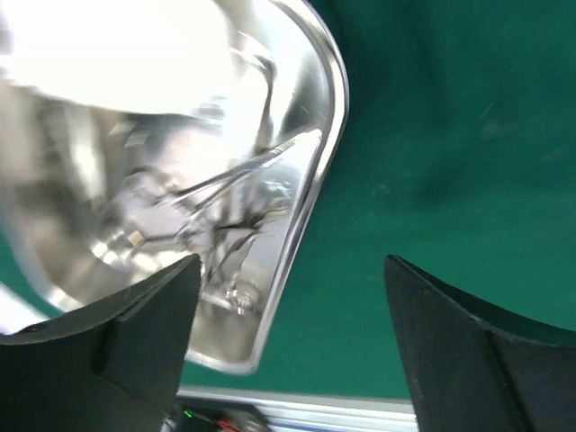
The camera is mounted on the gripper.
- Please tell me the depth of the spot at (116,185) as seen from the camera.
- about 21.3 centimetres
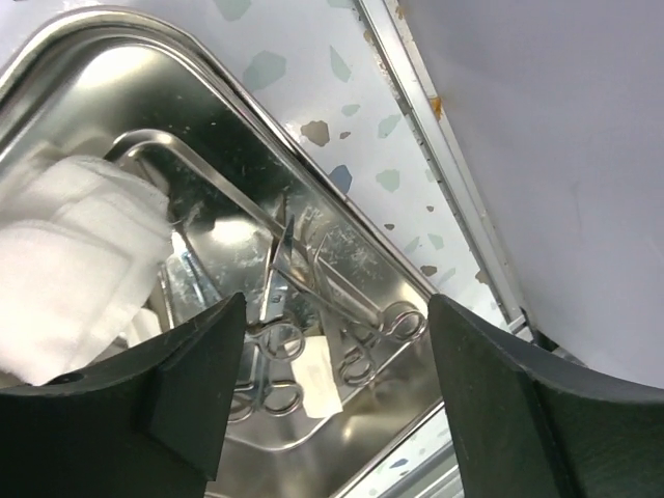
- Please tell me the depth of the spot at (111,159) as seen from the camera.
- about 15.7 centimetres
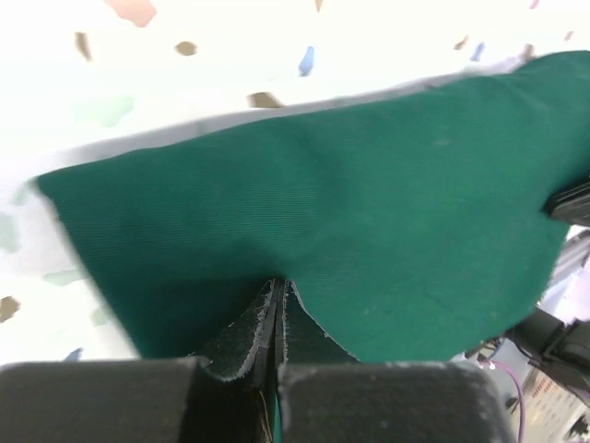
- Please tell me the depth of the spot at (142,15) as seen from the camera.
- about 12.7 centimetres
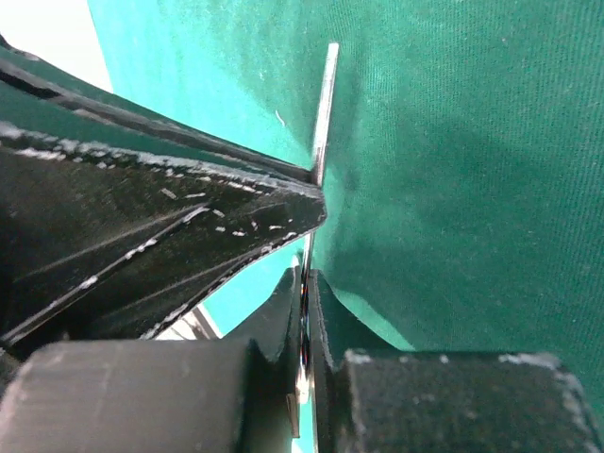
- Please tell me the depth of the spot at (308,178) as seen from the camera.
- about 11.1 centimetres
